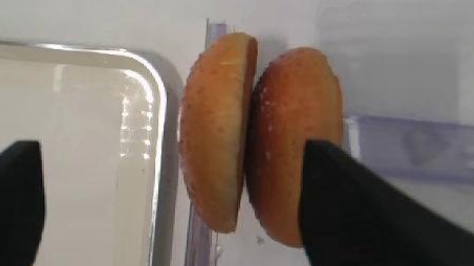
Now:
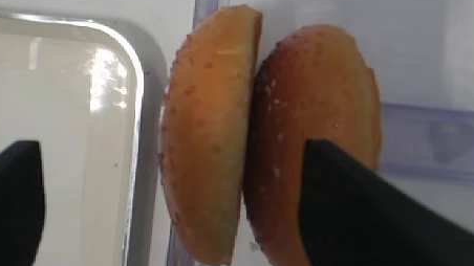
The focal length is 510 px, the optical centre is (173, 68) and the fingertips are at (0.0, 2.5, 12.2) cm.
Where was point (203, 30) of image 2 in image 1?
[210, 49]
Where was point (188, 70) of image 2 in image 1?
[199, 77]
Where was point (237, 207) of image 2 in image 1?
[238, 181]
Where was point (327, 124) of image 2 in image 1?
[303, 115]
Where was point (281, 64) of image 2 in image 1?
[271, 75]
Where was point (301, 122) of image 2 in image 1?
[284, 115]
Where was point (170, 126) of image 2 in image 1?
[187, 117]
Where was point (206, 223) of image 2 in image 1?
[213, 188]
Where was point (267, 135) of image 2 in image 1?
[261, 128]
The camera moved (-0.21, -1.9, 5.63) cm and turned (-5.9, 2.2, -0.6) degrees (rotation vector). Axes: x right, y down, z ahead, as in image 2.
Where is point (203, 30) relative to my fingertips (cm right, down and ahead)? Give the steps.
In image 1: (210, 49)
Lens distortion: small
Corrected for the turn = (210, 49) rotated by (5.9, -2.2, 0.6) degrees = (191, -4)
Shift in y = -4 - 30 = -34 px
Pixels from centre = -4 - 68 = -72 px
Depth = (focal length * move down - pixels from centre * move ahead) / shift = (510 * (-1.9) - (-72) * 5.63) / (-34) = (-969 - (-405.36)) / (-34) = -563.64 / (-34) = 16.6 cm
Right of the camera = (x - centre x) * depth / focal length = (203 - 173) * 16.6 / 510 = 1.0 cm
Down from the camera = (y - centre y) * depth / focal length = (30 - 68) * 16.6 / 510 = -1.2 cm
From the fingertips = (right, down, depth) - fingertips = (1.0, -1.2, 16.6) - (0.0, 2.5, 12.2) = (1.0, -3.7, 4.4) cm
Between the fingers? no
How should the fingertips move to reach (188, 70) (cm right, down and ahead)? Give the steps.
In image 1: (199, 77)
Lens distortion: small
Corrected for the turn = (199, 77) rotated by (5.9, -2.2, 0.6) degrees = (180, 25)
Shift in y = 25 - 70 = -45 px
Pixels from centre = 25 - 68 = -43 px
Depth = (focal length * move down - pixels from centre * move ahead) / shift = (510 * (-1.9) - (-43) * 5.63) / (-45) = (-969 - (-242.09)) / (-45) = -726.91 / (-45) = 16.2 cm
Right of the camera = (x - centre x) * depth / focal length = (188 - 173) * 16.2 / 510 = 0.5 cm
Down from the camera = (y - centre y) * depth / focal length = (70 - 68) * 16.2 / 510 = 0.1 cm
From the fingertips = (right, down, depth) - fingertips = (0.5, 0.1, 16.2) - (0.0, 2.5, 12.2) = (0.5, -2.4, 4.0) cm
Between the fingers? no
